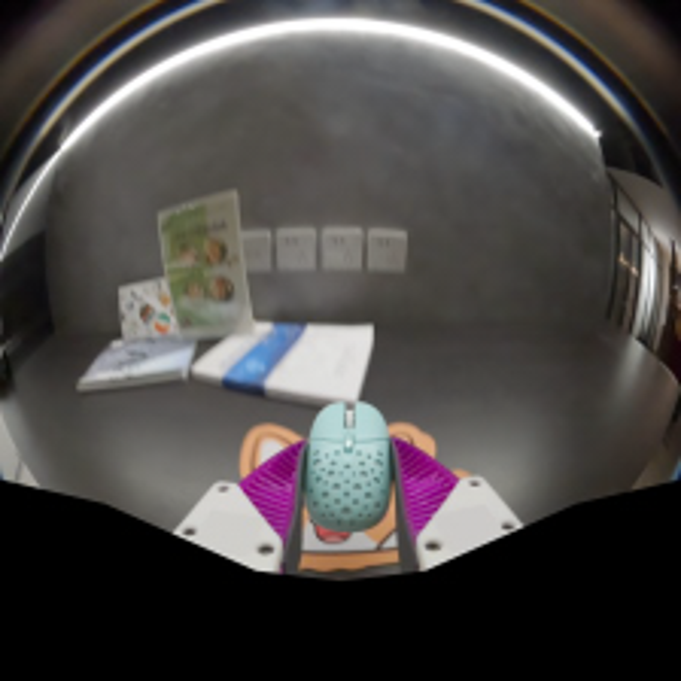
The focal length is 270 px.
pixel (378, 199) further than 0.29 m from cam
Write 1 for yes and 0 for no.
=> 1
Distance of pixel (196, 183) from camera < 0.23 m? Write 1 for yes and 0 for no.
=> 0
what's the real distance pixel (348, 190) to pixel (214, 208)
Reply in plain English.
=> The segment joining pixel (348, 190) and pixel (214, 208) has a length of 0.292 m.
Which is nearer to the camera, would you say: pixel (214, 208) or pixel (524, 287)? Reply in plain English.
=> In the comparison between pixel (214, 208) and pixel (524, 287), the closer to the camera is pixel (214, 208).
Looking at this photo, what's the depth of pixel (348, 190)? Reply in plain English.
=> The camera is separated from pixel (348, 190) by 0.525 m.
Depth to pixel (226, 311), please. Reply in plain English.
=> Pixel (226, 311) sits 0.550 m from the camera.
What's the depth to pixel (150, 162)? Reply in plain English.
=> The distance between the lens and pixel (150, 162) is 0.444 m.
